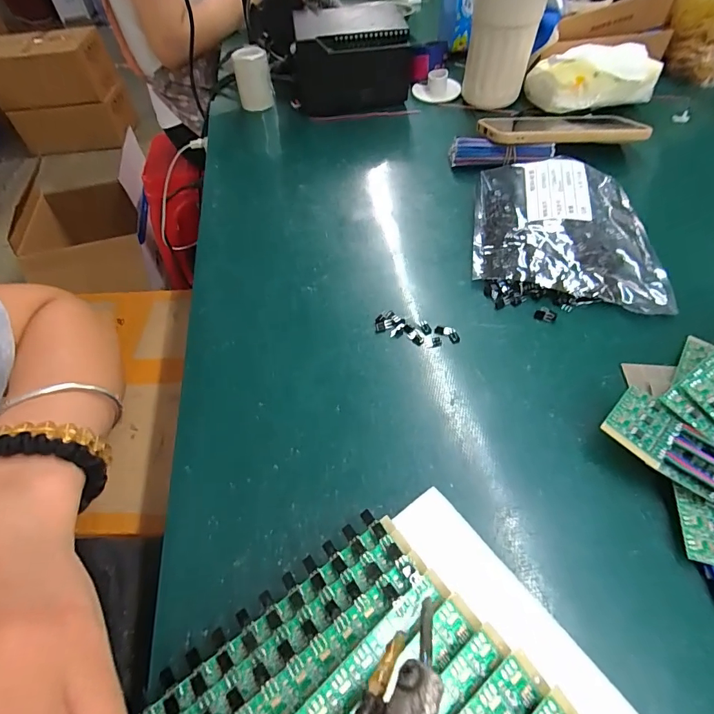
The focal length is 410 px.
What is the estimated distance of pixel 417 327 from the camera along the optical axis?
32.2 centimetres

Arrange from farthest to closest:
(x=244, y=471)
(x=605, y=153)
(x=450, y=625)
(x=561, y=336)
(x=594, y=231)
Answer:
(x=605, y=153), (x=594, y=231), (x=561, y=336), (x=244, y=471), (x=450, y=625)

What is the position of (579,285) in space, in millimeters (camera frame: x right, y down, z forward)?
(174, -58, 331)

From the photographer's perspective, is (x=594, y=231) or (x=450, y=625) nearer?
(x=450, y=625)

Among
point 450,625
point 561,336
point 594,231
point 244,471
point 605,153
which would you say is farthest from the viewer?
point 605,153

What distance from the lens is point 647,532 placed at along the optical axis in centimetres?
23.5

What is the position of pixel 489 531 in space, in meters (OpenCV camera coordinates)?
(0.072, 0.095, 0.237)

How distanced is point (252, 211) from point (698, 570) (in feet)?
1.43

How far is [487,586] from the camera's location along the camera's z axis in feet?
0.69

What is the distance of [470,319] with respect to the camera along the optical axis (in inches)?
12.93

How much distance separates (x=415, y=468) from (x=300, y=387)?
0.317 feet

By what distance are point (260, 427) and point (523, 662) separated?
0.18 meters

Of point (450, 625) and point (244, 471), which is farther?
point (244, 471)

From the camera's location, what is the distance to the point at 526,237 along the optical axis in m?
0.35

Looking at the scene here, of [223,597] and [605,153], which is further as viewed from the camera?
[605,153]

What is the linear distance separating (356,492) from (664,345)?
0.24m

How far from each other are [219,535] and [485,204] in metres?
0.35

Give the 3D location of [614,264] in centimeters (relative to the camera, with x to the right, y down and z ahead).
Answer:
(21.8, -8.0, 35.7)

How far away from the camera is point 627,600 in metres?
0.22

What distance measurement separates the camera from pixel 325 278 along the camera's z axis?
359 mm

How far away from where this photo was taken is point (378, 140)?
502 millimetres

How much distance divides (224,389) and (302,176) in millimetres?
287

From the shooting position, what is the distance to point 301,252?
382mm
